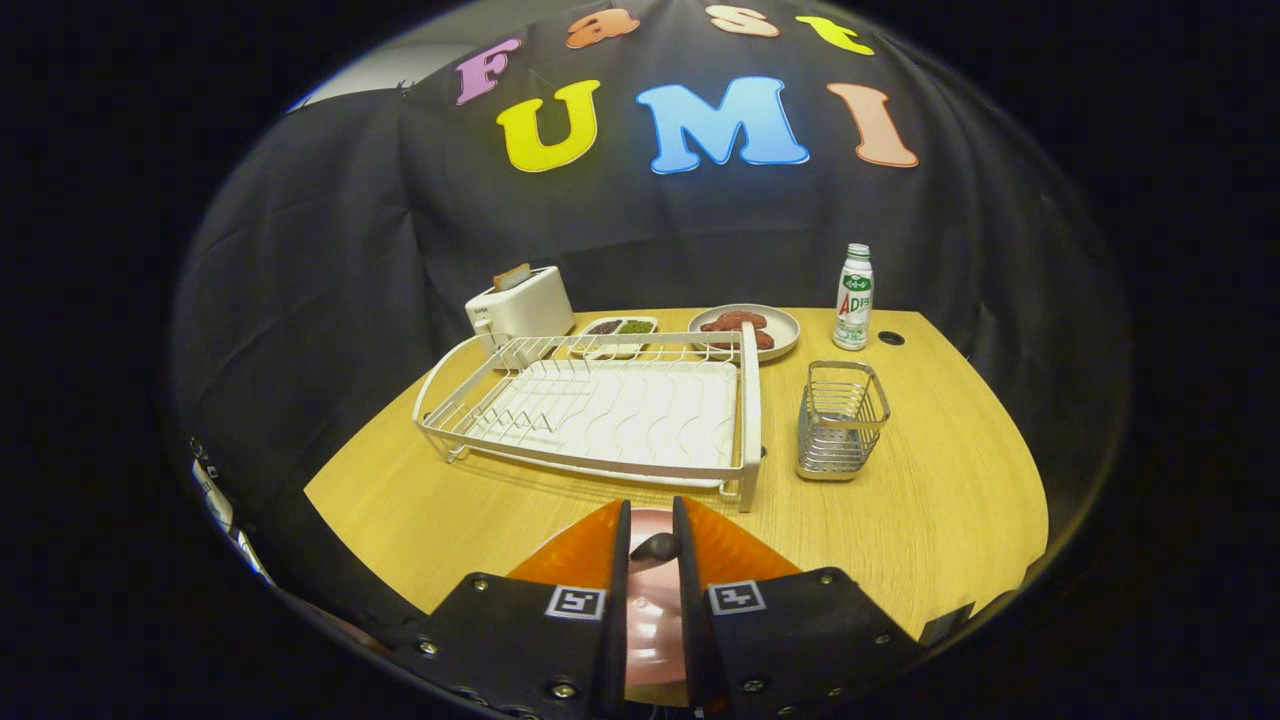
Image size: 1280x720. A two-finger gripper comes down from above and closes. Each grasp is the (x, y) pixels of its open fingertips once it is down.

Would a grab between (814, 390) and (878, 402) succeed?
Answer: No

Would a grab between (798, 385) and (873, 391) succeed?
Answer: Yes

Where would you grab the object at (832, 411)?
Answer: [[799, 404], [879, 405]]

